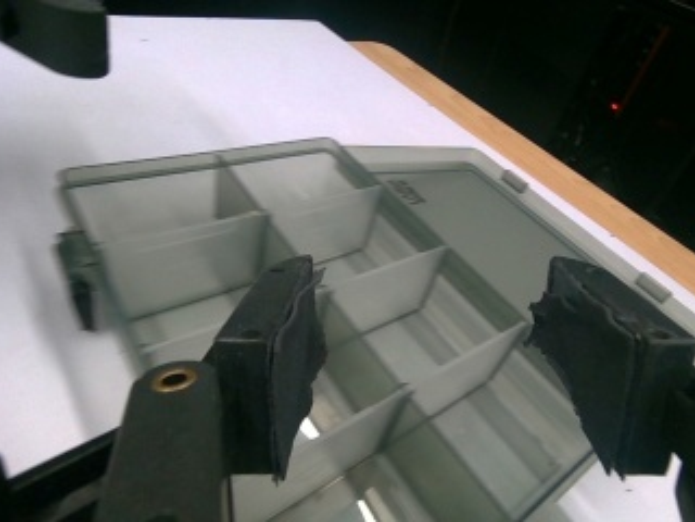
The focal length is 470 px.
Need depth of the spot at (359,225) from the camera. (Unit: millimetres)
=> approximately 241mm
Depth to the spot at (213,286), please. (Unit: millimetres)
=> approximately 214mm
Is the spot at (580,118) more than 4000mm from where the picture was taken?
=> no
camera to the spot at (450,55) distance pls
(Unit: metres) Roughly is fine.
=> approximately 1.36m
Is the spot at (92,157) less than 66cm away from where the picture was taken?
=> yes
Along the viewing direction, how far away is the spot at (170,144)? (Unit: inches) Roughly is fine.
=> approximately 12in
